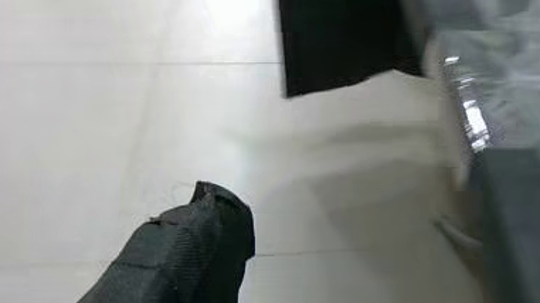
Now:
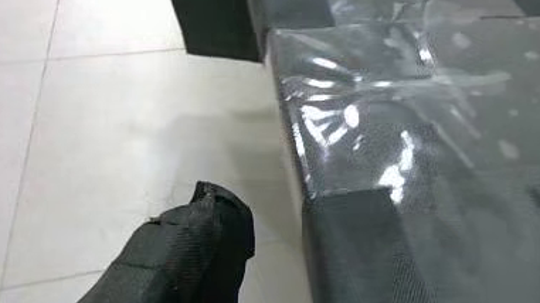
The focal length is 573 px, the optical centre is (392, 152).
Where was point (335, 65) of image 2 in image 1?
[489, 60]
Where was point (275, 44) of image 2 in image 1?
[440, 40]
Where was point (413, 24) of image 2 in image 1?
out of view
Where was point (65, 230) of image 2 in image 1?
hidden
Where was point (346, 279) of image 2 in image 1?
[516, 212]
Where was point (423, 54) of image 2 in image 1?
out of view
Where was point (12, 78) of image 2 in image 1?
[127, 78]
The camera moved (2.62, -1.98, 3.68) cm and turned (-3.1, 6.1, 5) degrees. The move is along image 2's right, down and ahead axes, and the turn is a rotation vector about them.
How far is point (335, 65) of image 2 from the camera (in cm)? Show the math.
Same point in image 1: (489, 60)
Lens distortion: small
Corrected for the turn = (489, 60) rotated by (3.1, -6.1, -5) degrees = (418, 24)
Disparity in x = 418 - 335 = 83 px
Pixels from centre = 418 - 392 = 26 px
Depth = (focal length × move right - pixels from centre × move ahead) / disparity = (573 × 2.62 - 26 × 3.68) / 83 = (1501.26 - 95.68) / 83 = 1405.58 / 83 = 16.9 cm
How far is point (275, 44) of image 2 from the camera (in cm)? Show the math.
Same point in image 1: (440, 40)
Lens distortion: small
Corrected for the turn = (440, 40) rotated by (3.1, -6.1, -5) degrees = (368, 7)
Disparity in x = 368 - 275 = 93 px
Pixels from centre = 368 - 392 = -24 px
Depth = (focal length × move right - pixels from centre × move ahead) / disparity = (573 × 2.62 - (-24) × 3.68) / 93 = (1501.26 - (-88.32)) / 93 = 1589.58 / 93 = 17.1 cm
